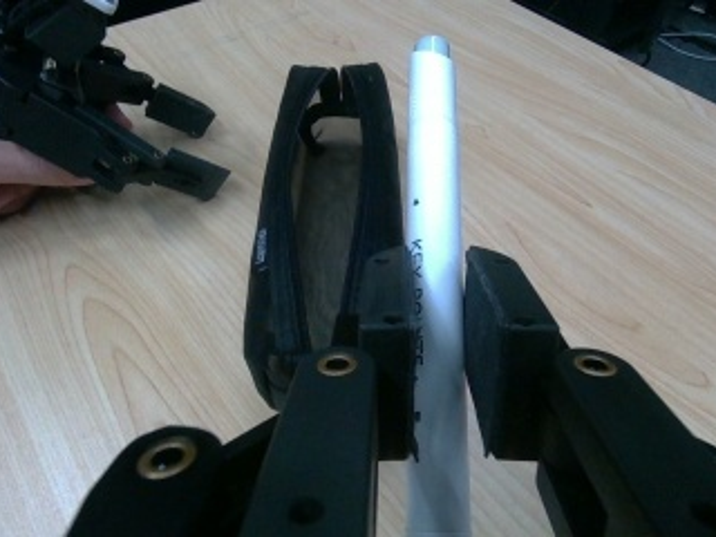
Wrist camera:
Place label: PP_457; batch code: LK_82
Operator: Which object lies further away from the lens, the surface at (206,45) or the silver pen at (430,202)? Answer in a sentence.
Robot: In this photo, of the surface at (206,45) and the silver pen at (430,202), the more distant one is the surface at (206,45).
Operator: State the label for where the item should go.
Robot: PP_457
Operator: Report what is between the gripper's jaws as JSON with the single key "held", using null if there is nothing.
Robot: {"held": "white pen"}
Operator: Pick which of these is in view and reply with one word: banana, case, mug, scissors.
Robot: Case
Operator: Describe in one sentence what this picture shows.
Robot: A black two-fingered gripper is around a white pen with dark lettering, beside an open black case on a light wooden table, with another black gripper device and part of a hand at the upper left.
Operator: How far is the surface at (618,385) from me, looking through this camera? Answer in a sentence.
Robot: The camera sees the surface at (618,385) at a depth of 65 millimetres.
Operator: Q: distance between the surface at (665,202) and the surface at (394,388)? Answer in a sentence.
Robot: The distance from the surface at (665,202) to the surface at (394,388) is 323 millimetres.
